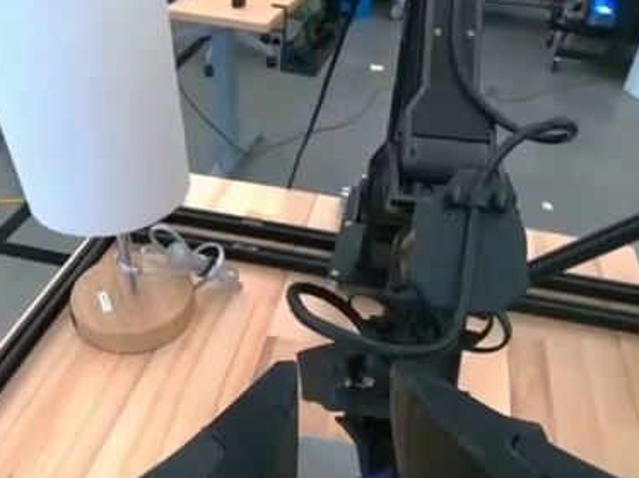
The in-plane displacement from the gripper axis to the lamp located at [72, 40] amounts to 0.173 metres left and 0.092 metres up.
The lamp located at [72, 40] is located 0.388 metres from the end effector's fingertips.
